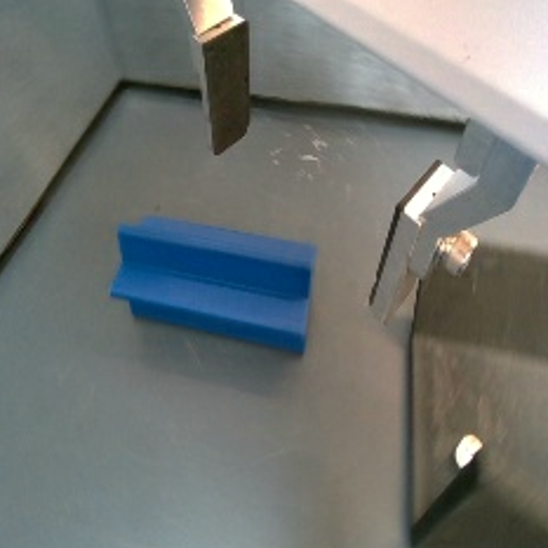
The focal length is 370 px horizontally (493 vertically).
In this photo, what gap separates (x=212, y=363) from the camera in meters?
0.195

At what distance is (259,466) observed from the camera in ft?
0.553

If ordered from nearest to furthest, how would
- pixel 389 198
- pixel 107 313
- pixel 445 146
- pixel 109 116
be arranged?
1. pixel 107 313
2. pixel 389 198
3. pixel 445 146
4. pixel 109 116

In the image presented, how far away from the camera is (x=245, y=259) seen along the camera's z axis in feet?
0.583

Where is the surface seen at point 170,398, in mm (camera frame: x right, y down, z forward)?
(-52, 48, 186)

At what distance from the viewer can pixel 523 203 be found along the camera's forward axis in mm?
244

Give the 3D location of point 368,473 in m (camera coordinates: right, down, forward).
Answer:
(0.043, 0.068, 0.165)

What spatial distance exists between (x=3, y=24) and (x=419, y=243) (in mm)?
300

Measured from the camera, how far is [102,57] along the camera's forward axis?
311 millimetres

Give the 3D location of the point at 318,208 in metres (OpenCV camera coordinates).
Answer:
(0.030, -0.033, 0.248)

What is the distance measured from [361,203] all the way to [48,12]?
26.1 cm

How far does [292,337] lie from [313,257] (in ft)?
0.117

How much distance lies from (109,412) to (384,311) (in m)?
0.139

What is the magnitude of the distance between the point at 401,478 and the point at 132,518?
12.0 centimetres

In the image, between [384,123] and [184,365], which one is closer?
[184,365]

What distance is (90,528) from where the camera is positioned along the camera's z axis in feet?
0.520

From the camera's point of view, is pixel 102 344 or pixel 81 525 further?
pixel 102 344

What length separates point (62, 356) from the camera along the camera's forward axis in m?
0.200

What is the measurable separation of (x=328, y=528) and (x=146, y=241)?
0.132m

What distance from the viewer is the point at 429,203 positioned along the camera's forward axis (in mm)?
108

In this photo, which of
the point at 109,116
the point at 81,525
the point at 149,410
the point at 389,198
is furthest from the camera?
the point at 109,116

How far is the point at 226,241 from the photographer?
0.196 m
